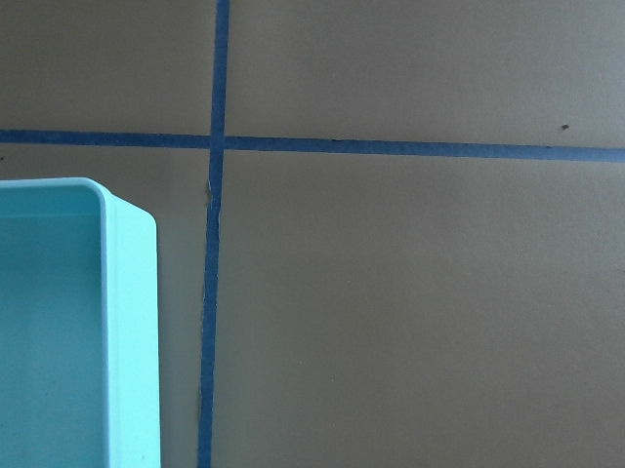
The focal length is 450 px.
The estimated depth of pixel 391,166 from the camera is 13.5 inches.
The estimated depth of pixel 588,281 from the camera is 13.4 inches.
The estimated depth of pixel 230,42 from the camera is 13.5 inches.
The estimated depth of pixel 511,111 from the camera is 13.6 inches.
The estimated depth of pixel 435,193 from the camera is 13.5 inches.
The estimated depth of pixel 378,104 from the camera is 13.5 inches.
